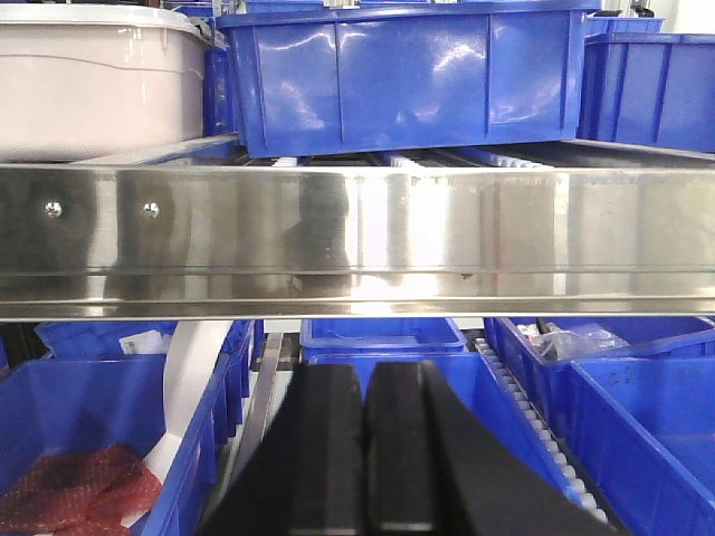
Operator: which one is more distant the point at (x=39, y=304) or the point at (x=200, y=134)
Robot: The point at (x=200, y=134)
Operator: I'm wondering how far the point at (x=39, y=304) is from the shelf rail at (x=358, y=235). A rough figure will do. Don't use digits.
Robot: Eight inches
Operator: What's the as-the-crow-flies distance from the point at (x=634, y=109) to the point at (x=140, y=431)? A rough figure will do. Don't use digits.
Robot: Thirty-six inches
Operator: What distance separates the point at (x=427, y=482) from the camera? A rough figure will do. Don't use digits.
Robot: Three inches
Operator: Determine whether the point at (x=512, y=112) or the shelf rail at (x=358, y=235) is closer to the camera.
Robot: The shelf rail at (x=358, y=235)
Operator: Depth estimate for the point at (x=140, y=431), please. A rough figure will do. Don't use digits.
Robot: Thirty-seven inches
